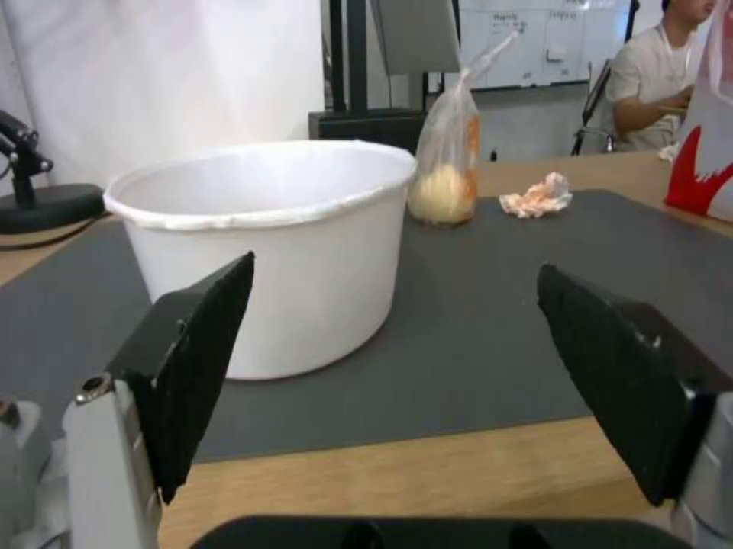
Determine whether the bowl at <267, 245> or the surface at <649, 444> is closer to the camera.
The surface at <649, 444>.
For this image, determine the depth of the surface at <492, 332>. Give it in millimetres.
About 280 mm.
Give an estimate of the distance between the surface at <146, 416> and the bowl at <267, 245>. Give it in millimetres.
About 122 mm.
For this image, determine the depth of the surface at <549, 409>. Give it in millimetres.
About 215 mm.
